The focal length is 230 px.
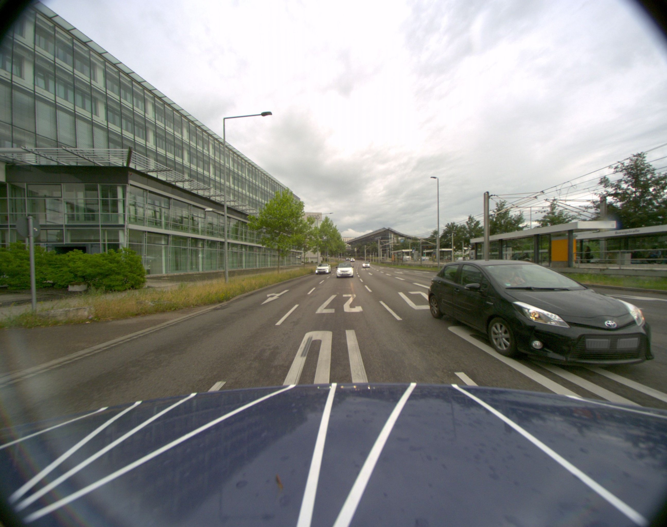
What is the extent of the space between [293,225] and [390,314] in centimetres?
1842

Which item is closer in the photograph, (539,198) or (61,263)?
(61,263)

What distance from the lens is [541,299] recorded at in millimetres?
3959

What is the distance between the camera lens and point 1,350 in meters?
4.91

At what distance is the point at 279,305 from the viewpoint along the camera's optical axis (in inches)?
384

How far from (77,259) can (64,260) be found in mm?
510

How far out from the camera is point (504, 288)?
5213 millimetres

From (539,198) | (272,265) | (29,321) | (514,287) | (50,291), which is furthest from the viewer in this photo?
(272,265)

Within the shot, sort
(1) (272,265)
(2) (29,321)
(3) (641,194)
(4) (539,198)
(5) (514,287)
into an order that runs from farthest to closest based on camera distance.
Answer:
1. (1) (272,265)
2. (3) (641,194)
3. (4) (539,198)
4. (2) (29,321)
5. (5) (514,287)

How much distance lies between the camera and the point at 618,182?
30.3 metres

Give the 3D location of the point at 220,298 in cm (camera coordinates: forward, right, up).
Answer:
(1016, -498, -140)

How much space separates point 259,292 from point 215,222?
787 inches

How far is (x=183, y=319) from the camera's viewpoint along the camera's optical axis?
304 inches

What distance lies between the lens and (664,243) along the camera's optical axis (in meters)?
32.3

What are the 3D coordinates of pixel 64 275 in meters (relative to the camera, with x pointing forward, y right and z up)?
(12.81, -14.80, -0.54)

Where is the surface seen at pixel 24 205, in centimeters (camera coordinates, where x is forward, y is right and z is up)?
(1887, -2498, 484)

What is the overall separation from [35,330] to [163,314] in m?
2.71

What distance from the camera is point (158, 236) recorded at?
23.1 metres

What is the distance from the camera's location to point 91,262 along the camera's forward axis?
12692mm

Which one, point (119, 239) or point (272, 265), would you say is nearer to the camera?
point (119, 239)

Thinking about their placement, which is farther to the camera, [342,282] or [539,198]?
[539,198]

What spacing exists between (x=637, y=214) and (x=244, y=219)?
5333cm

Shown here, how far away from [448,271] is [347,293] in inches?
285
